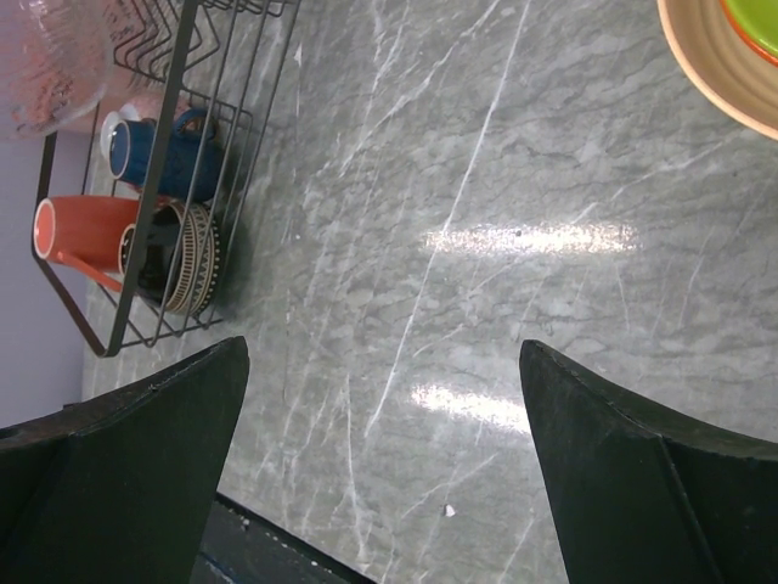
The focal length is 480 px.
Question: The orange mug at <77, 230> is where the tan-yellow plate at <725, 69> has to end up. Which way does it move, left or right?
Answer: left

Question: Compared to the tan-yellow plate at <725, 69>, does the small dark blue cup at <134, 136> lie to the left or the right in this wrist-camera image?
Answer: left

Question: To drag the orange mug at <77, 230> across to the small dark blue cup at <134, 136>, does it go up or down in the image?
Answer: up

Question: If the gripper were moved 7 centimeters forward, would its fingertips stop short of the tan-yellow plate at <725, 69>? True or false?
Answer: True

